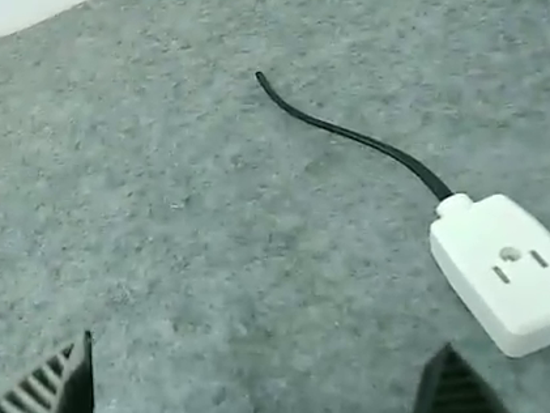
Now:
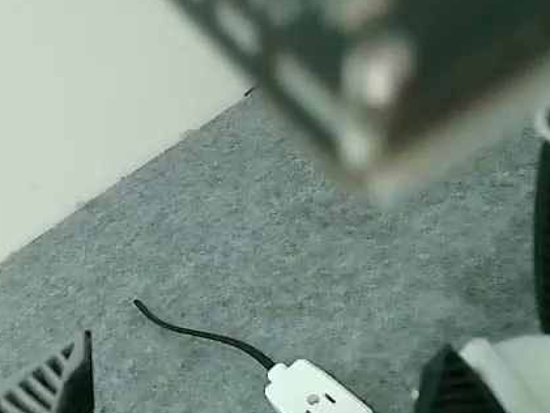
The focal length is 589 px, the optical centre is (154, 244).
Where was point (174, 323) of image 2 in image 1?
[306, 112]
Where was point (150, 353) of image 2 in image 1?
[264, 144]
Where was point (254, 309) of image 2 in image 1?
[428, 115]
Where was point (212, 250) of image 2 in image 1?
[381, 26]
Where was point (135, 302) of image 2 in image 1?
[256, 75]
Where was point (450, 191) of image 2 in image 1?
out of view
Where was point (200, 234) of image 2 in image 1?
[368, 2]
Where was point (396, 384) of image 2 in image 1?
out of view
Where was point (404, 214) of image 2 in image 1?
out of view
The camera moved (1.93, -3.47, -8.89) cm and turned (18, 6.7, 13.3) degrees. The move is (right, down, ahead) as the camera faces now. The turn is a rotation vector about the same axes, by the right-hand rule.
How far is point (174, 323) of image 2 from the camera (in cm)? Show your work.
Match in image 1: (306, 112)
Lens distortion: small
With the camera's turn undone = (306, 112) rotated by (-18, -6.7, -13.3) degrees = (220, 277)
Disparity in x = 220 - 174 = 46 px
Pixels from centre = 220 - 154 = 66 px
Depth = (focal length × move right - pixels from centre × move ahead) / disparity = (589 × 1.93 - 66 × (-8.89)) / 46 = (1136.77 - (-586.74)) / 46 = 1723.51 / 46 = 37.5 cm
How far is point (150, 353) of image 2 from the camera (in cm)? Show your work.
Match in image 1: (264, 144)
Lens distortion: small
With the camera's turn undone = (264, 144) rotated by (-18, -6.7, -13.3) degrees = (189, 315)
Disparity in x = 189 - 150 = 39 px
Pixels from centre = 189 - 154 = 35 px
Depth = (focal length × move right - pixels from centre × move ahead) / disparity = (589 × 1.93 - 35 × (-8.89)) / 39 = (1136.77 - (-311.15)) / 39 = 1447.92 / 39 = 37.1 cm
